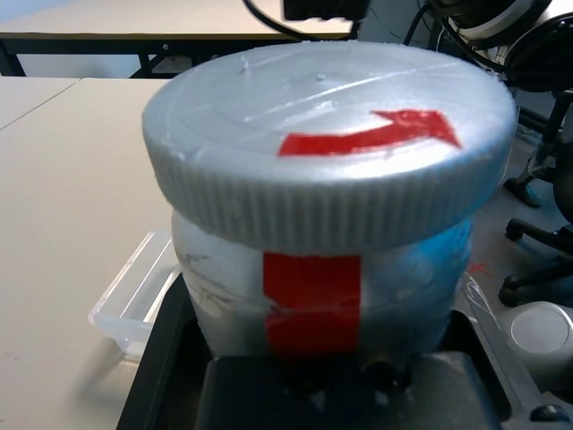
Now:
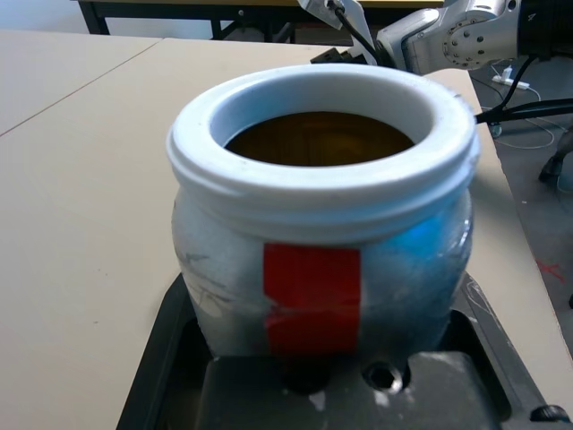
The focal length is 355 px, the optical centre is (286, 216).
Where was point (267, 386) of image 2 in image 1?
on the gripper
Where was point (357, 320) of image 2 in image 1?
on the gripper
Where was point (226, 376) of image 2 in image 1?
on the gripper
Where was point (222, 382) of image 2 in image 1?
on the gripper
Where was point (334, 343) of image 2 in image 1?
on the gripper
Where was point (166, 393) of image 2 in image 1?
on the gripper
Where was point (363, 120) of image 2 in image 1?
moved
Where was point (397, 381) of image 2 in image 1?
on the gripper
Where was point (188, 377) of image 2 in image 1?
on the gripper
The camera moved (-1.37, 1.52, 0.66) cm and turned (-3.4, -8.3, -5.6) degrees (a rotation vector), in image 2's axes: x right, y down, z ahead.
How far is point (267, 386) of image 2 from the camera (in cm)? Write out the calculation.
Same point in image 1: it moves with the camera, so can't triangulate
Depth ≈ 5.8 cm
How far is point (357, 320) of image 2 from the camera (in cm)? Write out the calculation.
Same point in image 1: it moves with the camera, so can't triangulate
Depth ≈ 6.0 cm
